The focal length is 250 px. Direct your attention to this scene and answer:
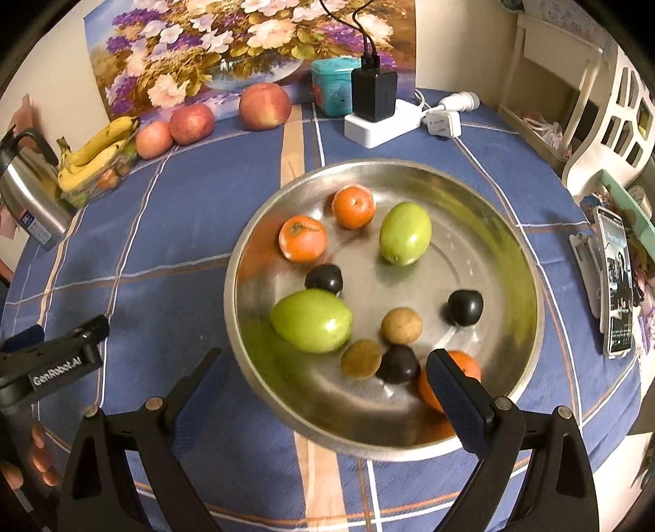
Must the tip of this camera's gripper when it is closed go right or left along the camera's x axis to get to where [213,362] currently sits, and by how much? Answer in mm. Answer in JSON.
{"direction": "left", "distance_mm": 47}

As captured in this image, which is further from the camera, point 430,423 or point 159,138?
point 159,138

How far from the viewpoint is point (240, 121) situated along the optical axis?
337 mm

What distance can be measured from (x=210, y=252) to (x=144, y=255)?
92 mm

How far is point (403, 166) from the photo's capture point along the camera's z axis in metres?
0.207

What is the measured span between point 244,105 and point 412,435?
0.398 m

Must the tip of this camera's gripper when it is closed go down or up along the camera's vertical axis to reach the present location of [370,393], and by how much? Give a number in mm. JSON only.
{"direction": "down", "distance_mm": 38}

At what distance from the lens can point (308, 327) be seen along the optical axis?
14.6 centimetres

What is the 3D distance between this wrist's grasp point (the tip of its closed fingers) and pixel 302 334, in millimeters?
24

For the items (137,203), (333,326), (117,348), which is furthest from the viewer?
(137,203)

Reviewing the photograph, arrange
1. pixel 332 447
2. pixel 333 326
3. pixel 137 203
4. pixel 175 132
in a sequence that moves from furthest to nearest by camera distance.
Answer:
pixel 175 132
pixel 137 203
pixel 333 326
pixel 332 447

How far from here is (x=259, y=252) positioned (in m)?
0.185

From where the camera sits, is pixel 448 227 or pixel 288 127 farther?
pixel 288 127

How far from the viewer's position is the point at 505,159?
26.4 centimetres

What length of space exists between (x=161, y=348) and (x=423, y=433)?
0.204 m

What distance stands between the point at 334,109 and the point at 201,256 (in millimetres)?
278

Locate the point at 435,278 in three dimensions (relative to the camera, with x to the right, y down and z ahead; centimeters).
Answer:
(8.7, -0.3, 18.8)

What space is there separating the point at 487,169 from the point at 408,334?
0.843 ft

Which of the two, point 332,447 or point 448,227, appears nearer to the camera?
point 332,447

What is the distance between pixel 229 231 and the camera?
0.221m

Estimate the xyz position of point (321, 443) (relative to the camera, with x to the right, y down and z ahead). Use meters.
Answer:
(-0.002, 0.085, 0.112)

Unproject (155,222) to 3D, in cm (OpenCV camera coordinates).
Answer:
(-20.1, -7.0, 24.1)

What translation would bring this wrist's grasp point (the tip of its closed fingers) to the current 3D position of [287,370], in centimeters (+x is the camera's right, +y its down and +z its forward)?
(-2.6, 2.0, 2.3)

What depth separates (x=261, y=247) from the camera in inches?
7.35

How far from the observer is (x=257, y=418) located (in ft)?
0.482

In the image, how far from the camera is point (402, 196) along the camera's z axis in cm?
21.9

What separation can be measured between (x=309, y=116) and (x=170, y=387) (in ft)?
1.258
